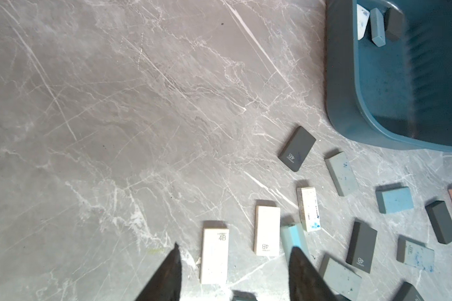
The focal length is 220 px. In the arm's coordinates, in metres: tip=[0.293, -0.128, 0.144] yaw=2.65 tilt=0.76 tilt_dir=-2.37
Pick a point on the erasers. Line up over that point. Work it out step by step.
Erasers: at (214, 255)
Spot straight below the gripper: (201, 223)
Gap right in the image ≈ 0.012 m
Gap up in the image ≈ -0.027 m
Image right, in the arm's axes = (cos(yaw), sin(yaw)) = (cos(2.65), sin(2.65)) = (-0.882, 0.472)
Image up, in the arm's axes = (-sin(yaw), cos(yaw)) = (-0.472, -0.882)
Move = gap right × image right + gap up × image up = 0.012 × (-0.882, 0.472) + (-0.027) × (-0.472, -0.882) = (0.002, 0.029) m
Goal = tip + move = (0.293, -0.128) + (0.002, 0.029) = (0.295, -0.099) m
Length of the move = √(0.002² + 0.029²) = 0.029 m
Lined up to begin with (within 0.02 m)? 0.029 ≥ 0.02, so no
